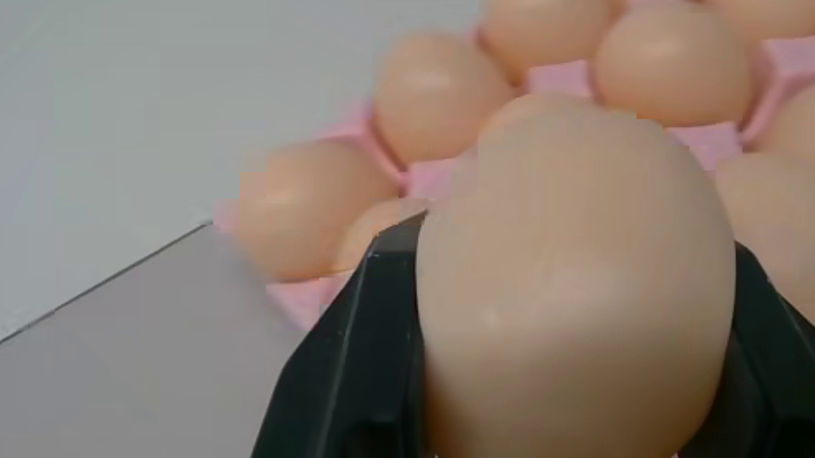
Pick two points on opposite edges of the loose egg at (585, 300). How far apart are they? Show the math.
Actual size ≈ 3.3 cm
Edges: (421, 314), (734, 288)
Size in the image = √((734 − 421)² + (314 − 288)²) = 314 px
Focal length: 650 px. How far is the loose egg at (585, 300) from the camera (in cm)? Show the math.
Depth = focal length × actual size / size in the image = 650 × 3.3 / 314 = 6.8 cm
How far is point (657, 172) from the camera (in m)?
0.071
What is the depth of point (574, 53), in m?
0.190
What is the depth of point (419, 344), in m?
0.067
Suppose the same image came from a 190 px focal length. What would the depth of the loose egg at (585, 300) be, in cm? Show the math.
Depth = focal length × actual size / size in the image = 190 × 3.3 / 314 = 2.0 cm
